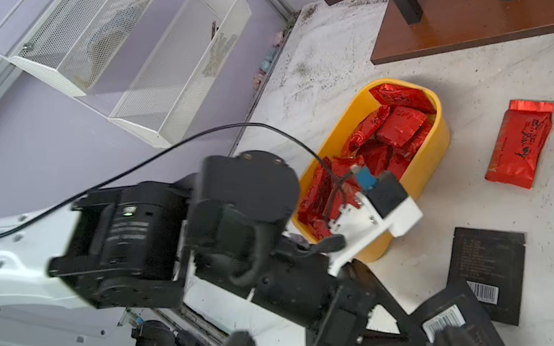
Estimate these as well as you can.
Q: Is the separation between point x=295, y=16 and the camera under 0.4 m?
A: no
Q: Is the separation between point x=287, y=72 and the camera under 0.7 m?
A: no
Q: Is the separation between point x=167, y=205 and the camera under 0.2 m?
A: no
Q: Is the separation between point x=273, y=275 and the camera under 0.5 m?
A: yes
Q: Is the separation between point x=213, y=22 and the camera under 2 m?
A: yes
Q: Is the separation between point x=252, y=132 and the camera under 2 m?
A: yes
